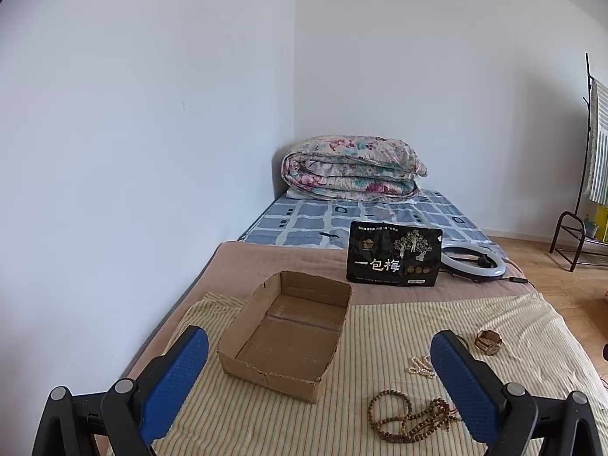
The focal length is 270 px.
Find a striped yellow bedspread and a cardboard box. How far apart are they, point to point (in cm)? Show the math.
Striped yellow bedspread: at (245, 450), depth: about 28.3 cm
Cardboard box: at (279, 343), depth: about 46.5 cm
Offset in the image plane: about 10.7 cm
Depth offset = 46.5 - 28.3 = 18.2 cm
Distance = sqrt(offset in the image plane^2 + depth offset^2) = sqrt(10.7^2 + 18.2^2) = 21.1 cm
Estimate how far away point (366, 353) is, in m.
0.452
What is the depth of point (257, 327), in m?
0.501
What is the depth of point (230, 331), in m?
0.416
